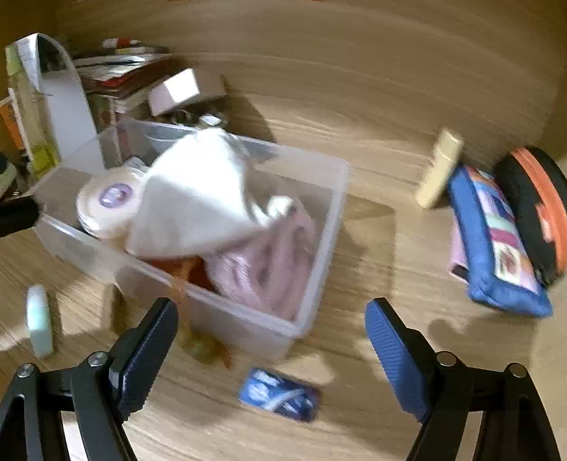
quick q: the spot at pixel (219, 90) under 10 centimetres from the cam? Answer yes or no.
no
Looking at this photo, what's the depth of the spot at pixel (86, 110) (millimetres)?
approx. 234 millimetres
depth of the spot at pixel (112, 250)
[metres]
approx. 0.144 metres
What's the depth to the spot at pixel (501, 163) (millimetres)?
approx. 249 millimetres
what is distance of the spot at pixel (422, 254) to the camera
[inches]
approx. 10.5 inches
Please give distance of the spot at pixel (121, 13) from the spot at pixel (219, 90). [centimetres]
approx. 21.4 centimetres
